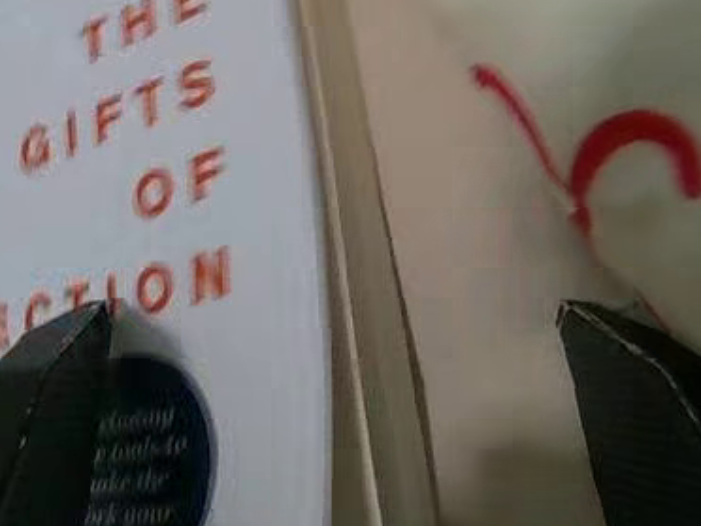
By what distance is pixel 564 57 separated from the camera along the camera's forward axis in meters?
0.082

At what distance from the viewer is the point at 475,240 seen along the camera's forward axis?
11.0 centimetres

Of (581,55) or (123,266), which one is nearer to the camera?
(581,55)

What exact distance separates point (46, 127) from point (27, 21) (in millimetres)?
22

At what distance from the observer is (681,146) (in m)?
0.076

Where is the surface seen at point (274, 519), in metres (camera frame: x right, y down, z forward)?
(-0.010, 0.031, 0.094)

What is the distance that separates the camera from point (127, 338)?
4.17 inches

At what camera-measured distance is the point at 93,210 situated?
0.115m

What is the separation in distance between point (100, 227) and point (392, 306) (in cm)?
4.7

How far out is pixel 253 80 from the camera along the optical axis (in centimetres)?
10.5

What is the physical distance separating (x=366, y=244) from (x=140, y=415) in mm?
39

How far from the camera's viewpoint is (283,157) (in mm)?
102

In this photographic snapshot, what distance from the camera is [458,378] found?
110 millimetres

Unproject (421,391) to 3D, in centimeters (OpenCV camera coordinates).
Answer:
(1.0, 1.8, 11.0)

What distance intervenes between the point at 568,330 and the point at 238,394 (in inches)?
1.68
